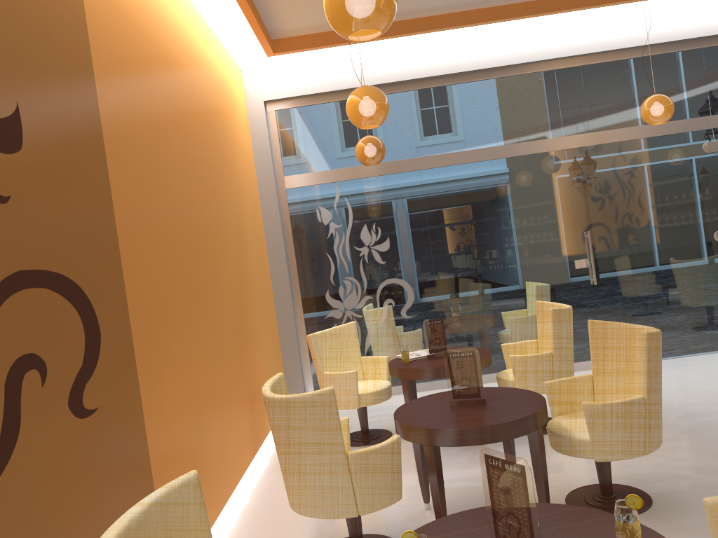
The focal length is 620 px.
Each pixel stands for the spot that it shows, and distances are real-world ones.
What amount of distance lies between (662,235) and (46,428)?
261 inches

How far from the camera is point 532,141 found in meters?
6.97

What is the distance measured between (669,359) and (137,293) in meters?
6.06

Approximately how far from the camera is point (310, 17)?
606cm

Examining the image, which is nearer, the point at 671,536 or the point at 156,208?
the point at 671,536

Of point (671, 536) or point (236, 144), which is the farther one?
point (236, 144)

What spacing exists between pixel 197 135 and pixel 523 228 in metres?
3.88

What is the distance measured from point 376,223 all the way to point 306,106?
1.56 meters

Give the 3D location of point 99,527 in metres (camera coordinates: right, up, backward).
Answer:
(-1.02, -1.02, -2.45)

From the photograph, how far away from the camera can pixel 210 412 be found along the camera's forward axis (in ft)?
13.5

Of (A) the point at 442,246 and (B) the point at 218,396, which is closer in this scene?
(B) the point at 218,396

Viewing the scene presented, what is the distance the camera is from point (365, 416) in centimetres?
554

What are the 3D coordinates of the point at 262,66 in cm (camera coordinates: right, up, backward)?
(-108, 227, -696)

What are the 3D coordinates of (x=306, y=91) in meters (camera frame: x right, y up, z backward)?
(-0.59, 1.99, -6.96)

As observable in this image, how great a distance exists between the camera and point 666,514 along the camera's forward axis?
3.39 m

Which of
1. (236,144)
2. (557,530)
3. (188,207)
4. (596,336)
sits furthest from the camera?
(236,144)

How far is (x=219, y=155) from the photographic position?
210 inches

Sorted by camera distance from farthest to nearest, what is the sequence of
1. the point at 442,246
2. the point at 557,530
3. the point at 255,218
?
the point at 442,246, the point at 255,218, the point at 557,530

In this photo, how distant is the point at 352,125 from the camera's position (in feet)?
23.1

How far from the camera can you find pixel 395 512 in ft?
12.8

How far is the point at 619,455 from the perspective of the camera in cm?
331

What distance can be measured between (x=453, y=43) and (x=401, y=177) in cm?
158

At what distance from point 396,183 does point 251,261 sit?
1.98m
